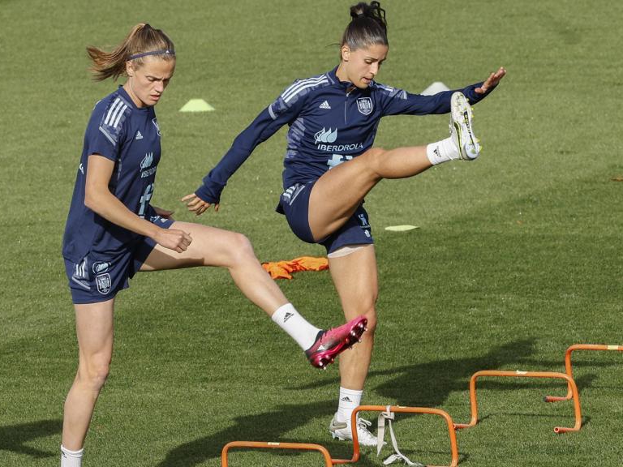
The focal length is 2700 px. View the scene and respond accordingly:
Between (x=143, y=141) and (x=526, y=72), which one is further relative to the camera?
(x=526, y=72)

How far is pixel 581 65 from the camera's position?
42364mm

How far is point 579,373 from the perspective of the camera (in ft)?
63.2

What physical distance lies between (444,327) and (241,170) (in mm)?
12126

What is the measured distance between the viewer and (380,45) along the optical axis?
1608 cm

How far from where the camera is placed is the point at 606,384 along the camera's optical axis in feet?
61.1

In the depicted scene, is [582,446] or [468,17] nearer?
[582,446]

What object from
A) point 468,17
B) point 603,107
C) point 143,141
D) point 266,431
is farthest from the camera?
point 468,17

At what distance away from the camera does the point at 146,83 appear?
13.7m

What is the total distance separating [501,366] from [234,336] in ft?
9.18

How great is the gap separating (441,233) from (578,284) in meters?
4.11

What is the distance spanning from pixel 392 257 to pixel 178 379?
6.81 metres

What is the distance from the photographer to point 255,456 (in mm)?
16095

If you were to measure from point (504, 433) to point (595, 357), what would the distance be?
144 inches

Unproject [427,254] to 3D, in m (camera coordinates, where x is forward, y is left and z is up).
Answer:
(26.26, -1.13, -0.21)

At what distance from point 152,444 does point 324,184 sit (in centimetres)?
205

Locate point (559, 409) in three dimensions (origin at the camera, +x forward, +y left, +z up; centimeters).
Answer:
(1746, -161, -114)

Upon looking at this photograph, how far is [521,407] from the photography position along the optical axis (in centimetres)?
1767

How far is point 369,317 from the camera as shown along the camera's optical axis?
1673 cm

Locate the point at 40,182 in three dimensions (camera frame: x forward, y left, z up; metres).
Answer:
(33.17, 3.34, 0.63)

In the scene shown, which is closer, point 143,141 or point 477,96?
point 143,141

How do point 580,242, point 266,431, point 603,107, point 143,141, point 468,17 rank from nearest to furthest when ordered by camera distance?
1. point 143,141
2. point 266,431
3. point 580,242
4. point 603,107
5. point 468,17

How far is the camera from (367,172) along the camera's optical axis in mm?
15093
